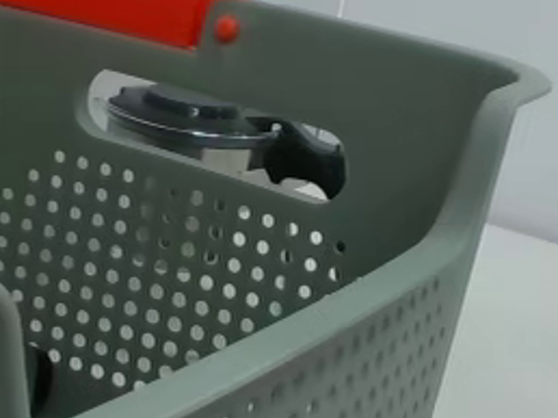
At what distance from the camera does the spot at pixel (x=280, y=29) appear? Roughly 18 inches from the viewpoint.
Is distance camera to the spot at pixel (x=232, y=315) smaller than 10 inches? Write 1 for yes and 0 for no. 0
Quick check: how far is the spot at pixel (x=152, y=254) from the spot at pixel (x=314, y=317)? approx 9 inches
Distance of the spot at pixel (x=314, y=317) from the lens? It's about 11 inches away.
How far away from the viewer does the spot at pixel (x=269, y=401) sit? Around 11 inches.
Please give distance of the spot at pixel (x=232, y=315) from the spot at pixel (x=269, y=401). Straight line: 8 inches.
